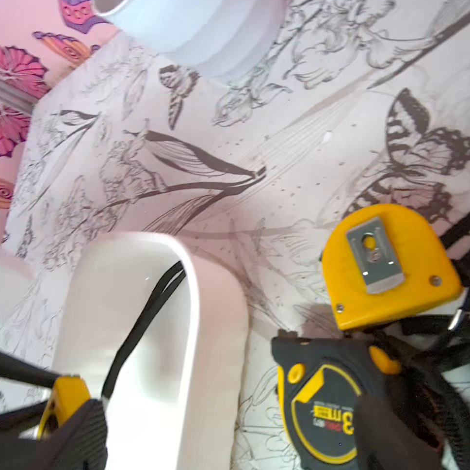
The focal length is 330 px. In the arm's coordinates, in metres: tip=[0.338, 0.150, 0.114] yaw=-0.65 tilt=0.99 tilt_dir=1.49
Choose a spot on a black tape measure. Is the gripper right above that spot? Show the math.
Black tape measure: pixel (330, 369)
Going straight down, the gripper lands at: (336, 393)
Error right in the picture ≈ -0.004 m
Error up in the picture ≈ 0.010 m
Picture right, in the arm's axes = (cos(yaw), sin(yaw)) = (cos(-0.65), sin(-0.65)) = (0.796, -0.605)
Picture up, in the arm's axes = (-sin(yaw), cos(yaw)) = (0.605, 0.796)
Move = error right × picture right + error up × picture up = -0.004 × (0.796, -0.605) + 0.010 × (0.605, 0.796) = (0.003, 0.010) m
Goal = tip + move = (0.338, 0.150) + (0.003, 0.010) = (0.341, 0.160) m
Length of the move = √(0.003² + 0.010²) = 0.010 m
Lined up (within 0.02 m)? 0.010 < 0.02, so yes
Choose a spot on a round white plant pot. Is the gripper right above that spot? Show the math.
Round white plant pot: pixel (203, 6)
Going straight down, the gripper lands at: (336, 393)
Error right in the picture ≈ -0.053 m
Error up in the picture ≈ 0.222 m
Picture right, in the arm's axes = (cos(yaw), sin(yaw)) = (cos(-0.65), sin(-0.65)) = (0.796, -0.605)
Picture up, in the arm's axes = (-sin(yaw), cos(yaw)) = (0.605, 0.796)
Move = error right × picture right + error up × picture up = -0.053 × (0.796, -0.605) + 0.222 × (0.605, 0.796) = (0.092, 0.209) m
Goal = tip + move = (0.338, 0.150) + (0.092, 0.209) = (0.430, 0.359) m
Length of the move = √(0.092² + 0.209²) = 0.228 m
Lined up (within 0.02 m)? 0.228 ≥ 0.02, so no
